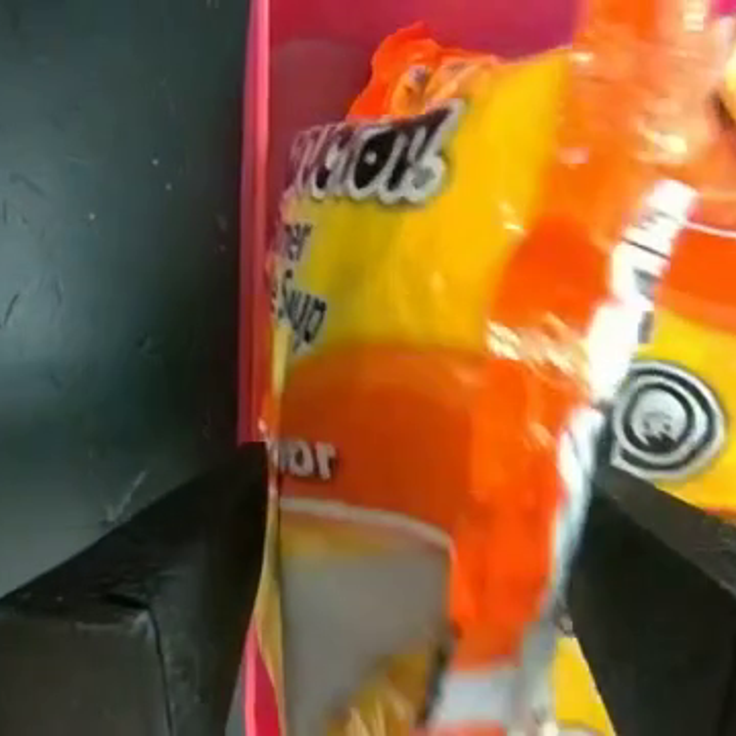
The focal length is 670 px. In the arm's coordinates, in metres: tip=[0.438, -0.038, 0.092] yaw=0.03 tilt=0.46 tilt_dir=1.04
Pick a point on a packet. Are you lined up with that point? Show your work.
Packet: pixel (485, 207)
Going straight down, the gripper lands at: (419, 476)
Error right in the picture ≈ -0.007 m (measured in the arm's xy plane; from this camera angle, the point appears right of the landing spot)
Error up in the picture ≈ 0.034 m
Picture right, in the arm's axes = (cos(yaw), sin(yaw)) = (cos(0.03), sin(0.03)) = (1.000, 0.030)
Picture up, in the arm's axes = (-sin(yaw), cos(yaw)) = (-0.030, 1.000)
Move = error right · picture right + error up · picture up = -0.007 · (1.000, 0.030) + 0.034 · (-0.030, 1.000) = (-0.008, 0.034) m
Goal = tip + move = (0.438, -0.038) + (-0.008, 0.034) = (0.430, -0.004) m
Length of the move = √((-0.008)² + 0.034²) = 0.035 m
Lined up (within 0.02 m)? 0.035 ≥ 0.02, so no
